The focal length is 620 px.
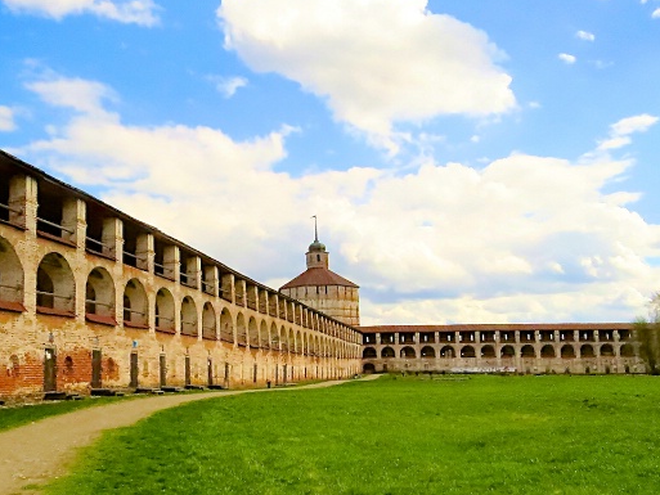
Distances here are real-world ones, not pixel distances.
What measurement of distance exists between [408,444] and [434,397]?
12425mm

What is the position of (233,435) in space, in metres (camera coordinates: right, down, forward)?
(-2.34, 4.56, 14.74)

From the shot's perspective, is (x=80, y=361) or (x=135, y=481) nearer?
(x=135, y=481)

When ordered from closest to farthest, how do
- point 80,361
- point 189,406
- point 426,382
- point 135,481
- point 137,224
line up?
point 135,481, point 189,406, point 80,361, point 137,224, point 426,382

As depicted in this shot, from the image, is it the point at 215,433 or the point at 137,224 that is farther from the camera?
the point at 137,224

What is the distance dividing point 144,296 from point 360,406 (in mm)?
17257

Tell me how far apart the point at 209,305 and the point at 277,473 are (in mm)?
33286

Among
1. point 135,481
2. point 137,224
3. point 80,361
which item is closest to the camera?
point 135,481

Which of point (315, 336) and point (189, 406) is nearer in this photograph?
point (189, 406)

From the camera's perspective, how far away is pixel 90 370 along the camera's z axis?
91.0 ft

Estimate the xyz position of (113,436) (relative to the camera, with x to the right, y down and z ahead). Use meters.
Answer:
(-5.06, 4.44, 14.21)

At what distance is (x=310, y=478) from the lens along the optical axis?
33.7 ft

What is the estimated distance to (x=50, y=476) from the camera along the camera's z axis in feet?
32.8

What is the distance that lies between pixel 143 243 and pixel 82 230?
648 cm

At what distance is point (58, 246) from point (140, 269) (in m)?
7.53

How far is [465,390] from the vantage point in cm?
3014

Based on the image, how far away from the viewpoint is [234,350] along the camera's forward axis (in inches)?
1806

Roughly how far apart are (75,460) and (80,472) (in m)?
1.07

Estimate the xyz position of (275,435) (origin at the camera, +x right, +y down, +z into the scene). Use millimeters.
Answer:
(-1307, 4526, 14656)

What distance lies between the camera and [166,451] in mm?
12623

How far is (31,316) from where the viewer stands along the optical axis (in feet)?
79.3

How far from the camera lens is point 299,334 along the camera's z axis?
2635 inches

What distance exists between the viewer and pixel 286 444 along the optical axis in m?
13.5
